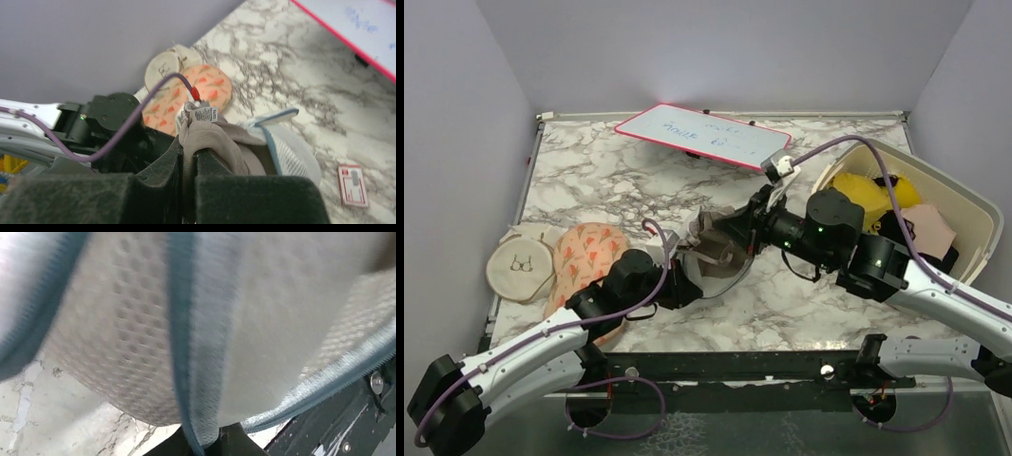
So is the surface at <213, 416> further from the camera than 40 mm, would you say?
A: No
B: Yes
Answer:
B
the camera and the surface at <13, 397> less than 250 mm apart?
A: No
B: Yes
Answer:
B
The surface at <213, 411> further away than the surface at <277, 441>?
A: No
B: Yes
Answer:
A
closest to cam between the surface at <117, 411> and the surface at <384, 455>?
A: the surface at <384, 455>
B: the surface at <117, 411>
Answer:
B
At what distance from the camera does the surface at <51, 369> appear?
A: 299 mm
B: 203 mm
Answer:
B
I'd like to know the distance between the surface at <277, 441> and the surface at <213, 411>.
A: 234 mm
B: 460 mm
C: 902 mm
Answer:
A
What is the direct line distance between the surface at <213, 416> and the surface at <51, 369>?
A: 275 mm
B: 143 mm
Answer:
B
